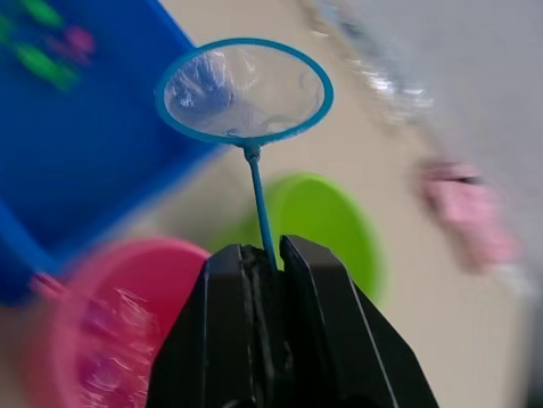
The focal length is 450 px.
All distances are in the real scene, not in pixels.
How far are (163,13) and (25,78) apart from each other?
103 mm

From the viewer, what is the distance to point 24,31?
29.0 cm

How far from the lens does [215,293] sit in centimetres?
6.9

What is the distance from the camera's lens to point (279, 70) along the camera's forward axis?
20.1cm

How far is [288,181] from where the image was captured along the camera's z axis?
308 millimetres

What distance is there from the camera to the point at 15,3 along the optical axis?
11.50 inches

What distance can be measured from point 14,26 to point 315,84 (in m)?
0.221

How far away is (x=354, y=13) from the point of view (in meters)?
0.663

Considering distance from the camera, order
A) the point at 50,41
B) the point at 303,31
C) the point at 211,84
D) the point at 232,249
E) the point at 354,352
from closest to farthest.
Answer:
1. the point at 354,352
2. the point at 232,249
3. the point at 211,84
4. the point at 50,41
5. the point at 303,31

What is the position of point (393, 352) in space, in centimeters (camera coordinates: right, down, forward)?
(1.7, 2.1, 6.3)

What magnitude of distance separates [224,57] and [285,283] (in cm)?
15.3

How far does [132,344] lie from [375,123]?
1.626 feet

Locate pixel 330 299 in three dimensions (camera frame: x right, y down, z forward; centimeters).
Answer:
(0.9, 1.4, 6.7)

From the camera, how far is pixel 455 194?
2.131 ft

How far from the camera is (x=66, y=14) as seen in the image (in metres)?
0.316

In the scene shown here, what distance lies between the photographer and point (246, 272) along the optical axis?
0.254 ft

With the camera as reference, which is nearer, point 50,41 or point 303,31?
point 50,41

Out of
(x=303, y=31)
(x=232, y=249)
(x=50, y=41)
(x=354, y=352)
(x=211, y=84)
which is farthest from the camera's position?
(x=303, y=31)

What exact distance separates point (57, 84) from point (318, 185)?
193 mm

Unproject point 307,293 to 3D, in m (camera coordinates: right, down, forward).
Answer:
(0.006, 0.014, 0.069)

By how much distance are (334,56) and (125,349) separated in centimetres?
50.7

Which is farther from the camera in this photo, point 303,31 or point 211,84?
point 303,31

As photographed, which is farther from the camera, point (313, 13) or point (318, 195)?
point (313, 13)
